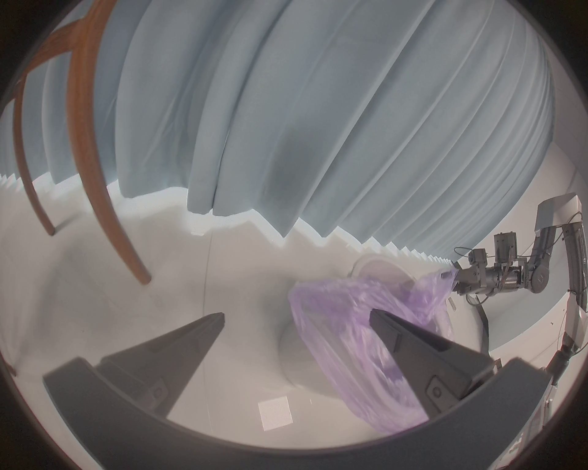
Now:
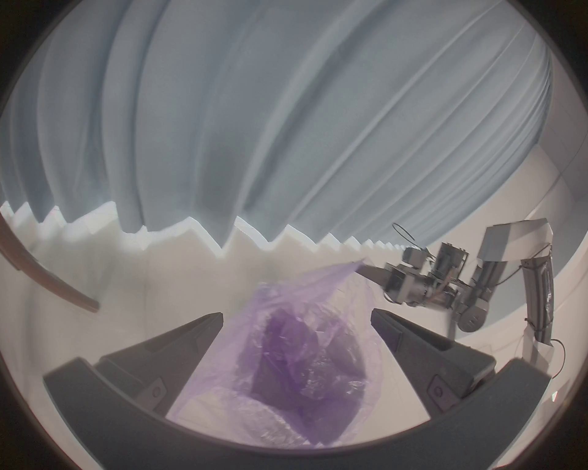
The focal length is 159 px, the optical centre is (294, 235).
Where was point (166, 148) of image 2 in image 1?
[256, 135]
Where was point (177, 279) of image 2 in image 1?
[240, 262]
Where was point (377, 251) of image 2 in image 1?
[412, 260]
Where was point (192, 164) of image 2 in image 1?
[268, 156]
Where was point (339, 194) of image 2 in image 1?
[385, 194]
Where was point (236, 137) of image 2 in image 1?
[315, 133]
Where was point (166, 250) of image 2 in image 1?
[229, 236]
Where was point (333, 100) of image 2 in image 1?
[383, 111]
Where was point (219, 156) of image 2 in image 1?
[295, 150]
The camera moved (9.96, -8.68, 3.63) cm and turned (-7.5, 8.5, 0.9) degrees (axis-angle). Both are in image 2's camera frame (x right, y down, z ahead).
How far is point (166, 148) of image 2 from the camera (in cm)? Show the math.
Match in image 1: (256, 135)
Lens distortion: too large to triangulate
Depth ≈ 20.6 cm
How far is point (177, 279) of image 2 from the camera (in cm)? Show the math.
Match in image 1: (240, 262)
Lens distortion: too large to triangulate
Depth ≈ 33.3 cm
